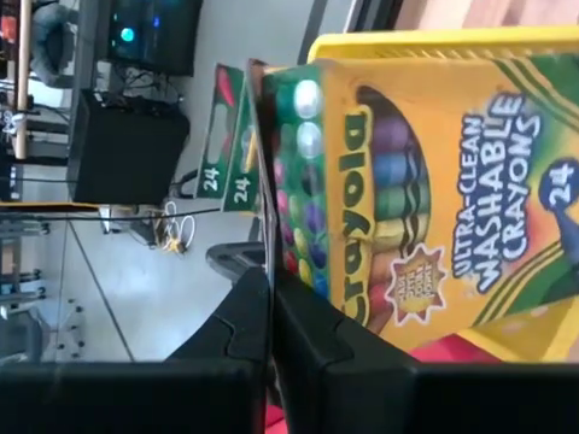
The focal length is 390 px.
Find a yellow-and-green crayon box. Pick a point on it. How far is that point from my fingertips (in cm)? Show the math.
Where the fingertips would meet: at (268, 288), depth: about 11.0 cm
Yellow-and-green crayon box: at (442, 152), depth: about 10.3 cm
Forward = object depth - fingertip depth = 10.3 - 11.0 = -0.7 cm
Right of the fingertips: about 4.6 cm
Down from the fingertips: about -3.7 cm
Straight-line distance = sqrt(forward^2 + right^2 + down^2) = sqrt((-0.7)^2 + 4.6^2 + (-3.7)^2) = 5.9 cm
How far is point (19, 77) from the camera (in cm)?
211.3
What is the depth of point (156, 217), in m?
2.560
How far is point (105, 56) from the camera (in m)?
2.073
